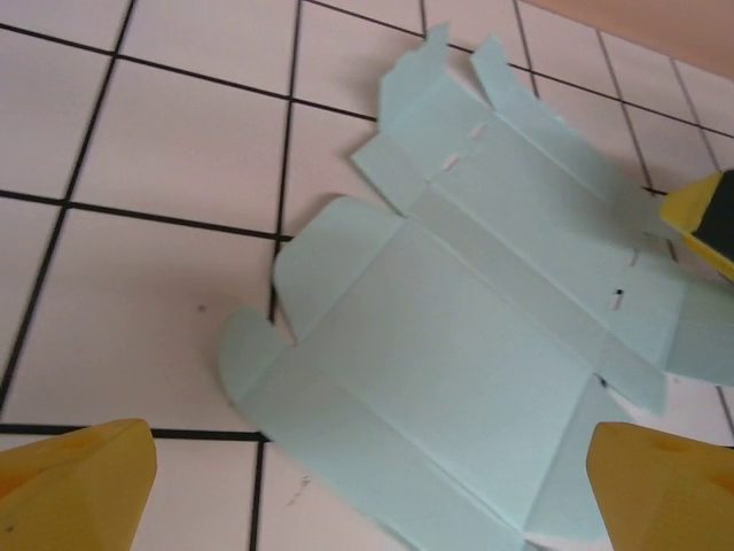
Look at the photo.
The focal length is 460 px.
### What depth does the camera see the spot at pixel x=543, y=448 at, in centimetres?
23.9

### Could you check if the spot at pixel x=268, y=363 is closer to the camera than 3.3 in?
no

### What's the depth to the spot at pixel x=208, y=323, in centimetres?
21.0

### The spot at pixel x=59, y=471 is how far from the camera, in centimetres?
6.9

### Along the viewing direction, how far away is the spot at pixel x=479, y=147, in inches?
12.7

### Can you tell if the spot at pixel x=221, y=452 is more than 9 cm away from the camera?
yes

